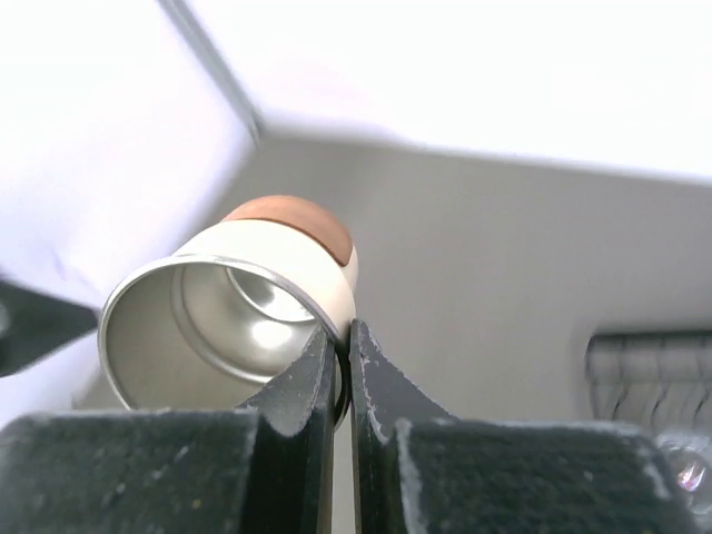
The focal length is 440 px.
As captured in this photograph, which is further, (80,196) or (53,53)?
(80,196)

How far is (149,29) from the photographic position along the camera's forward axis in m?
0.730

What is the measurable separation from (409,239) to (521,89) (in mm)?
261

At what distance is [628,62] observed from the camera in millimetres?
504

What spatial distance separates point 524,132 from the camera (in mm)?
659

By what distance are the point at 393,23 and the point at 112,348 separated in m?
0.609

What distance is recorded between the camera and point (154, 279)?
0.483 feet

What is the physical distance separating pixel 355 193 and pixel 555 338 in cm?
40.7

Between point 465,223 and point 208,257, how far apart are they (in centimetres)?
58.2

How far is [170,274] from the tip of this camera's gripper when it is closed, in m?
0.066

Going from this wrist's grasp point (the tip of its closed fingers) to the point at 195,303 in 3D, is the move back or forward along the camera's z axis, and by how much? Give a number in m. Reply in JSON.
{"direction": "forward", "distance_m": 0.019}

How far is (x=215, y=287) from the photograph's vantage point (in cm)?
17.5

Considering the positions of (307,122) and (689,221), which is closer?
(689,221)

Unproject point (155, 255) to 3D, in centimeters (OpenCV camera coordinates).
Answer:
(-39.2, -3.0, 84.8)

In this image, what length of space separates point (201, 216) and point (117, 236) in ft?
0.539

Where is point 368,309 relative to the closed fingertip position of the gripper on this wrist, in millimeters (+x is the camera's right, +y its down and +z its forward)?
(22, 36, 483)

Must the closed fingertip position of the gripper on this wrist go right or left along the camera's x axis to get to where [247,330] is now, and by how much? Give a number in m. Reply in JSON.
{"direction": "left", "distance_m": 0.041}

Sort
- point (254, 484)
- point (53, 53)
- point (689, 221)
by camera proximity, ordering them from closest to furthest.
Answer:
point (254, 484) < point (689, 221) < point (53, 53)

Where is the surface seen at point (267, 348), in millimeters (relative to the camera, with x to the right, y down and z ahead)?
(-36, 32, 180)

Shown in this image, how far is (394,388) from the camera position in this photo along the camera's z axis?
0.293 feet

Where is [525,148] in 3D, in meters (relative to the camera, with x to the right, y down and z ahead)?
(0.266, -0.192, 0.681)

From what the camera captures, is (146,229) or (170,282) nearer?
(170,282)

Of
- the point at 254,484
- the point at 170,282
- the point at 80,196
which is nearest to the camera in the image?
the point at 254,484

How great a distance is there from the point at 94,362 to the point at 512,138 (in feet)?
2.711

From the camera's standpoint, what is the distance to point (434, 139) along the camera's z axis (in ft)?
2.483

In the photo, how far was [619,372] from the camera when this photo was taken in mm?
469

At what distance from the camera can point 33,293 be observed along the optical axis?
0.281m
